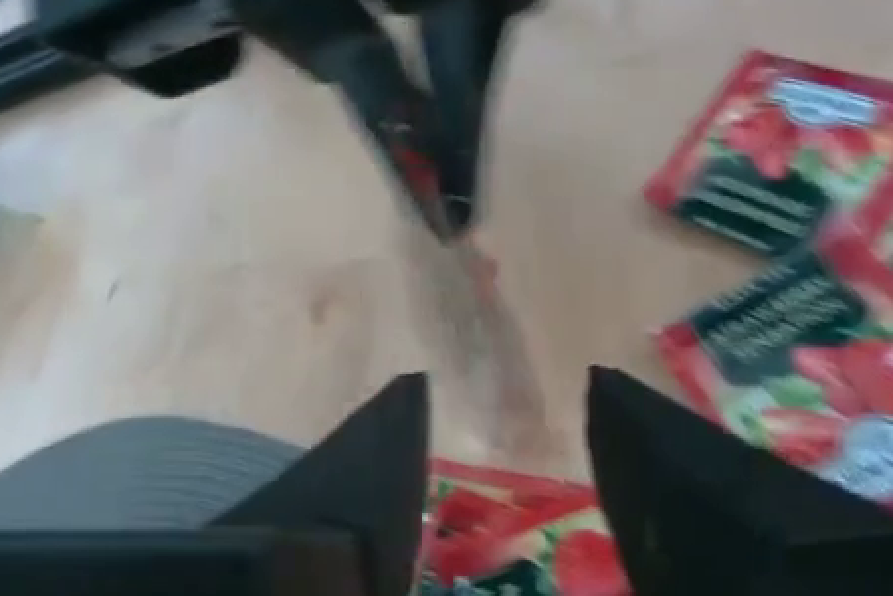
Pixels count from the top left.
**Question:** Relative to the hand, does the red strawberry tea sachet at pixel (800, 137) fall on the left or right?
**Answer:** Right.

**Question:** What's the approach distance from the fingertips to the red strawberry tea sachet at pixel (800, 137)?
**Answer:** 4.5 inches.

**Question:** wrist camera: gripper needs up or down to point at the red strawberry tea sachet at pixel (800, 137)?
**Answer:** Up.

